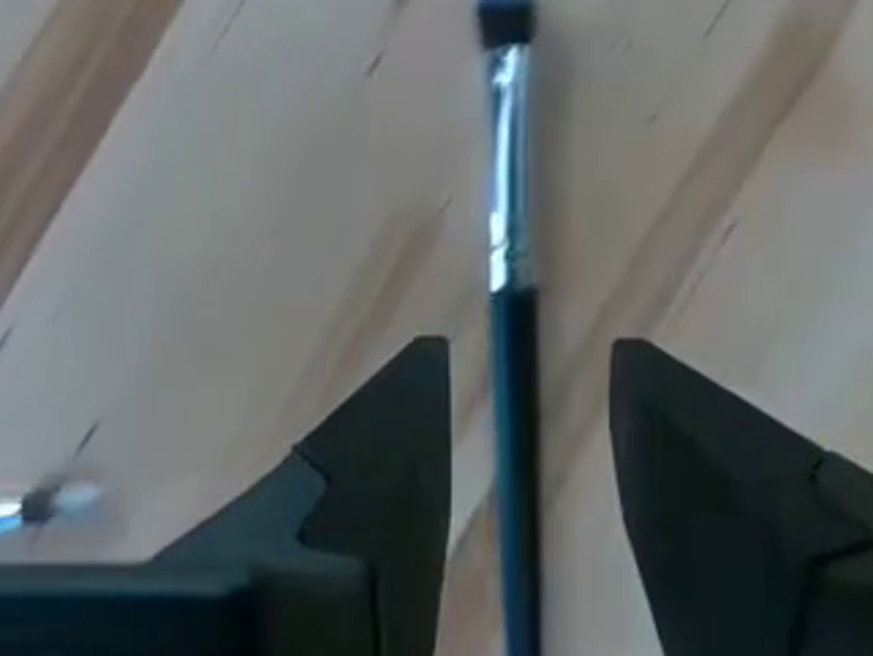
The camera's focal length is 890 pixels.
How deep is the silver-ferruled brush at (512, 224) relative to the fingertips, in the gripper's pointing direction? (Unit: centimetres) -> 4.6 centimetres.
